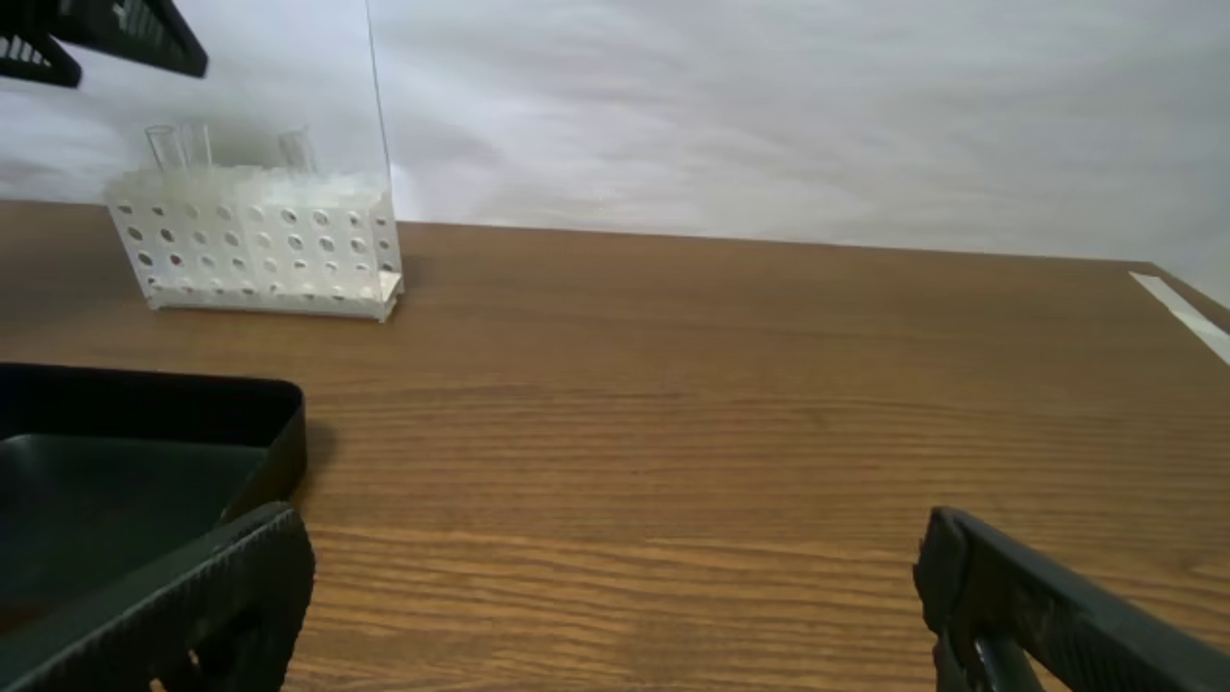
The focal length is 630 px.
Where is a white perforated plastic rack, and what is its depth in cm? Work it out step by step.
Location: (250, 239)
Endpoints: (119, 233), (398, 248)
Apparent size = √((398 - 119)² + (248 - 233)²) = 279 px
Real size ≈ 19.0 cm
Depth = focal length × real size / apparent size = 630 × 19.0 / 279 = 42.9 cm
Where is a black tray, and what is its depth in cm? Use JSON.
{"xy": [147, 454], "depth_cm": 33.6}
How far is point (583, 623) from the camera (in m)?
0.27
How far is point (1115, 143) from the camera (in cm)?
55.8
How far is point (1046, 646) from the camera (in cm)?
7.0
